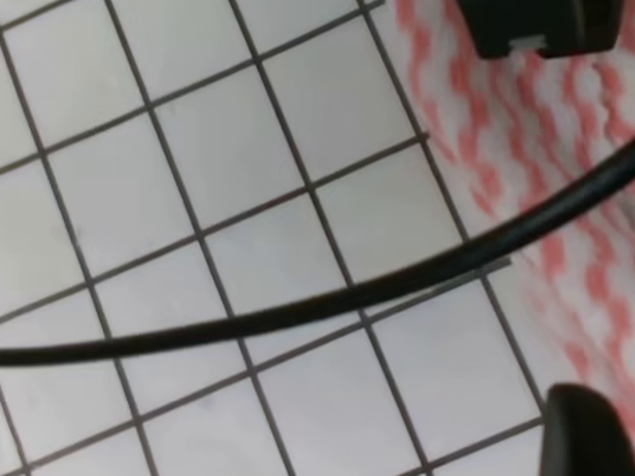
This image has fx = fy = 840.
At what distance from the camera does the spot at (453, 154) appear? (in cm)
27.7 centimetres
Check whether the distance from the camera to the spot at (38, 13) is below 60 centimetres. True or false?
true
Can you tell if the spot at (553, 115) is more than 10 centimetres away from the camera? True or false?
true
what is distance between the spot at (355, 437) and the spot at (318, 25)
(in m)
0.140 metres
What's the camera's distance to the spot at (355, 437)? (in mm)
282 millimetres
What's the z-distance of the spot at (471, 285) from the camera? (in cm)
27.6 centimetres
